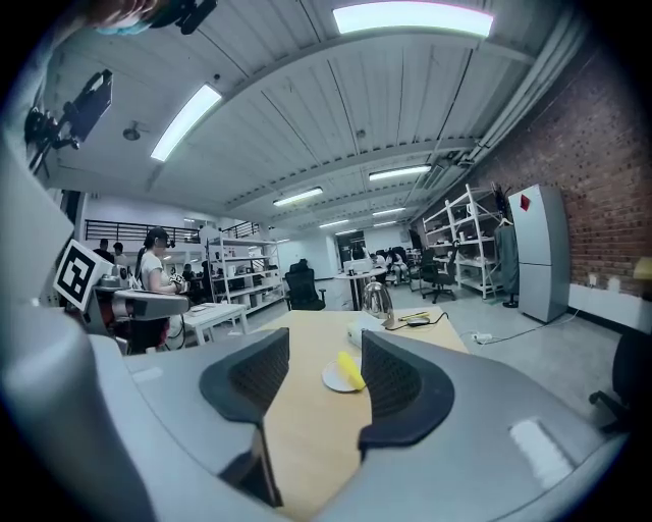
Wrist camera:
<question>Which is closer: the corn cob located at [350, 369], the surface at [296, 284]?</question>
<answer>The corn cob located at [350, 369]</answer>
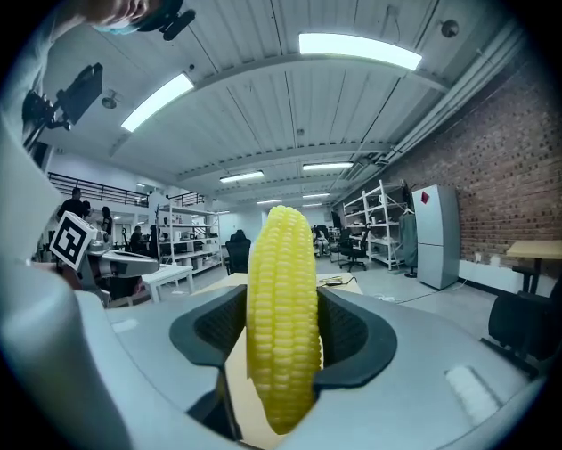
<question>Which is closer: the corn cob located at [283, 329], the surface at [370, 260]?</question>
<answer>The corn cob located at [283, 329]</answer>
